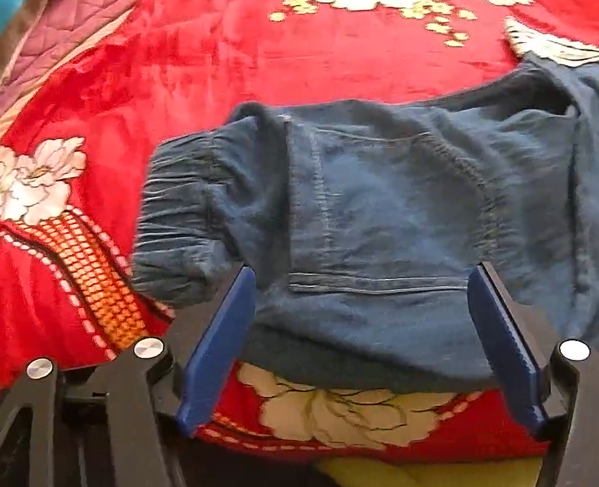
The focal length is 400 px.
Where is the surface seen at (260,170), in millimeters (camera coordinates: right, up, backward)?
(-19, 35, -191)

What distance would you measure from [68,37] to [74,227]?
357mm

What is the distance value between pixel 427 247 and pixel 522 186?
6.6 cm

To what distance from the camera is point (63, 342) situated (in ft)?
0.634

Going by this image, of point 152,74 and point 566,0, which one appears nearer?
point 152,74

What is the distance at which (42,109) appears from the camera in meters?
0.313

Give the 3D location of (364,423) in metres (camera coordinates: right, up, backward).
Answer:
(0.027, -0.086, -0.174)

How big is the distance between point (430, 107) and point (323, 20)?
0.593 feet

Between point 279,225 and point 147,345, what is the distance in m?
0.103

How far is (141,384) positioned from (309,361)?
0.317 feet

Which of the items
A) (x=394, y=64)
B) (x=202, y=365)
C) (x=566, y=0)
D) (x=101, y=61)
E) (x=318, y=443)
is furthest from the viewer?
(x=566, y=0)

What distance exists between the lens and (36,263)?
213 mm

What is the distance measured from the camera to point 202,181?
0.592 feet

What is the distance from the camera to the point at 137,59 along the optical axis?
34.1 centimetres

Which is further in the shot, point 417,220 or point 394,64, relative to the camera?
point 394,64

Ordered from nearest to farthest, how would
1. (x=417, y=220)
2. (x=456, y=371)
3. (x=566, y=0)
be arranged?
(x=456, y=371)
(x=417, y=220)
(x=566, y=0)

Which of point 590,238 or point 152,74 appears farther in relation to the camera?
point 152,74

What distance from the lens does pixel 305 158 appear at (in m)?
0.195

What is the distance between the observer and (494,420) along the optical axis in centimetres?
16.6

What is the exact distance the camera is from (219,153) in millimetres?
187

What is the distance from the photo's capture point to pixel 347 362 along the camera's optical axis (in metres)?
0.156

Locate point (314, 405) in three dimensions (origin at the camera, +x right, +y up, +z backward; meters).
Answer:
(0.005, -0.076, -0.177)

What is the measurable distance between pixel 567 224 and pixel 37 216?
0.341 meters
